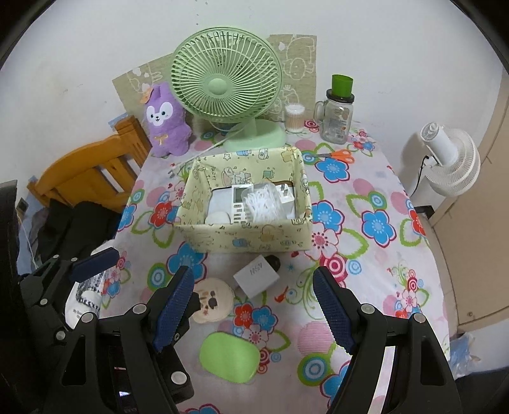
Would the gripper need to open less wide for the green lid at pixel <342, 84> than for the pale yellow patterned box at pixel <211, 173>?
yes
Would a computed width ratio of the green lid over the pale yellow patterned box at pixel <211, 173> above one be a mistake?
yes
